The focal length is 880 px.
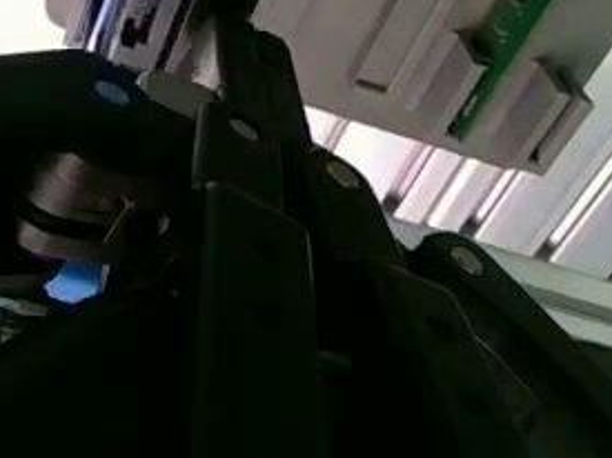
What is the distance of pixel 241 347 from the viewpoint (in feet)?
0.265

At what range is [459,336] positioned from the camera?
100 mm

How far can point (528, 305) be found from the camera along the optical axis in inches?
4.99

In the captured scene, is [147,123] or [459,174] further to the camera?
[459,174]

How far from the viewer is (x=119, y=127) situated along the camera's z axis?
0.107 metres

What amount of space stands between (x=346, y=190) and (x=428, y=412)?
0.047 m

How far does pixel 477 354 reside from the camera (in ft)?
0.326

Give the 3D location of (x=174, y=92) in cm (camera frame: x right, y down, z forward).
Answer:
(-2.0, -2.1, 13.4)

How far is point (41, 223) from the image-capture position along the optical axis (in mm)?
107

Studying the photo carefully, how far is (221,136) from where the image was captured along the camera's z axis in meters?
0.117

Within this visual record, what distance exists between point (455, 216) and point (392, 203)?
2.9 cm

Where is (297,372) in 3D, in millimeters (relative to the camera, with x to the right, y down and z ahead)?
(-1, 13, 82)

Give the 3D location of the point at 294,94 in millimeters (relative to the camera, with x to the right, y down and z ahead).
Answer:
(-2, -22, 145)

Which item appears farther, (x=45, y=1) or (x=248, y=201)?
(x=45, y=1)

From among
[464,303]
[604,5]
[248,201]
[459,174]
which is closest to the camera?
[248,201]

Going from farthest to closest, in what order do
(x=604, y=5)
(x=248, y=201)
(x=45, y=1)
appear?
1. (x=604, y=5)
2. (x=45, y=1)
3. (x=248, y=201)

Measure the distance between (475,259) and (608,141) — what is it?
276 mm

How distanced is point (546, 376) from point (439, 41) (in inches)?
9.27

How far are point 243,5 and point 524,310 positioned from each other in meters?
0.074

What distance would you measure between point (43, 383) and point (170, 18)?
0.099 metres

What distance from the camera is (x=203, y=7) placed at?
159mm

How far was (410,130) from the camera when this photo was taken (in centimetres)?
36.0
